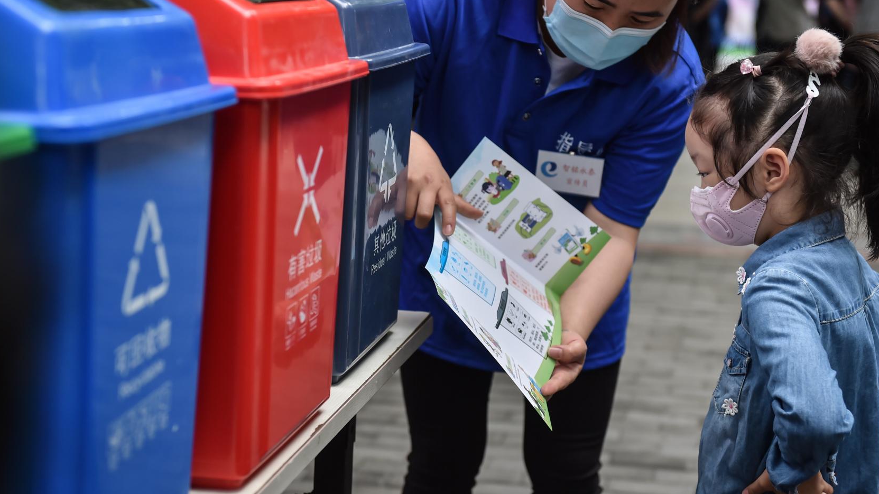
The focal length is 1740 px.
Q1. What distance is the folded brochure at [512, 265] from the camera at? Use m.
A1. 2.06

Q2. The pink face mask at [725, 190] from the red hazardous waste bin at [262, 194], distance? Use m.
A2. 0.63

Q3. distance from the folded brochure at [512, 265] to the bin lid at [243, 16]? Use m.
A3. 0.67

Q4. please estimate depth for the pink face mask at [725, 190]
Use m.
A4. 1.92

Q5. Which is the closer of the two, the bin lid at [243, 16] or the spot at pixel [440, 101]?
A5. bin lid at [243, 16]

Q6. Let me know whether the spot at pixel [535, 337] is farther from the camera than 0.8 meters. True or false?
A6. true

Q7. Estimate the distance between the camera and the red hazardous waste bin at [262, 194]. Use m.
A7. 1.51

